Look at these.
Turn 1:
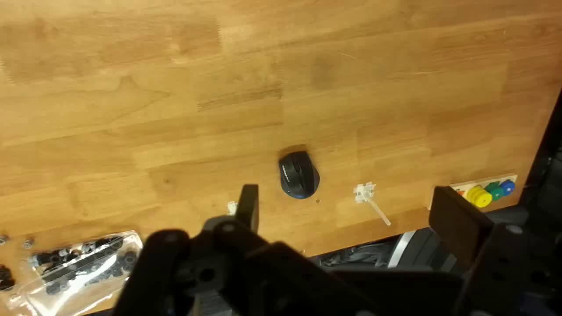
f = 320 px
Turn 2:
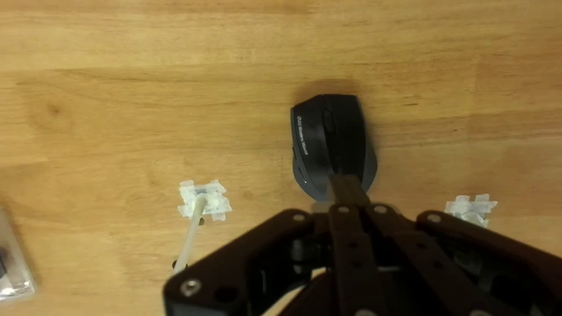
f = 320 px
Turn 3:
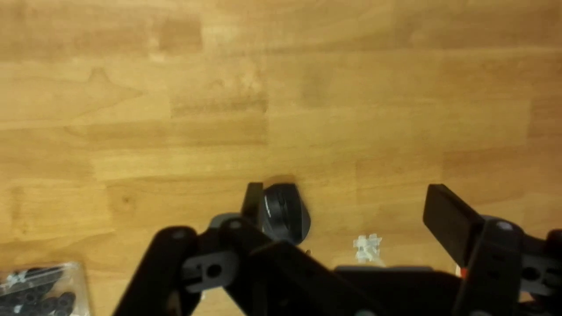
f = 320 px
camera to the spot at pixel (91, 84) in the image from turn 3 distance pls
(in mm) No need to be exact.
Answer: Approx. 424 millimetres
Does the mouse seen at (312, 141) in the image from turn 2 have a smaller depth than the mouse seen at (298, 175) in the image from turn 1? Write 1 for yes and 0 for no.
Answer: 1
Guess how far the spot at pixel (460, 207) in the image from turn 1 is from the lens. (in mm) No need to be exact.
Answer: Approx. 134 millimetres
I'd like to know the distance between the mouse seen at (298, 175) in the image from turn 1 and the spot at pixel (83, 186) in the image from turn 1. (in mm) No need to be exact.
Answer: Approx. 348 millimetres
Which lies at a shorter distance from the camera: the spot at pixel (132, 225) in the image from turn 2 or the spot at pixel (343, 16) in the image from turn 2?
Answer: The spot at pixel (343, 16) in the image from turn 2
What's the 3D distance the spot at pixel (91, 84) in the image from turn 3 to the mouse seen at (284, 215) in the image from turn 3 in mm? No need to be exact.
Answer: Approx. 315 millimetres
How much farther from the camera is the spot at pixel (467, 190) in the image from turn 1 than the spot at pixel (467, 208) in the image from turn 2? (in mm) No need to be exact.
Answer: 411 millimetres
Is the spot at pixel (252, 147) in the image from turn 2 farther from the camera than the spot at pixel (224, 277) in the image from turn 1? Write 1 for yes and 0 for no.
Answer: 1
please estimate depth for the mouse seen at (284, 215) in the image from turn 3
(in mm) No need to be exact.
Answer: Approx. 474 millimetres
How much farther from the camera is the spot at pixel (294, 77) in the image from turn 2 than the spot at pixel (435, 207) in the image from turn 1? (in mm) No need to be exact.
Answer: 100 millimetres
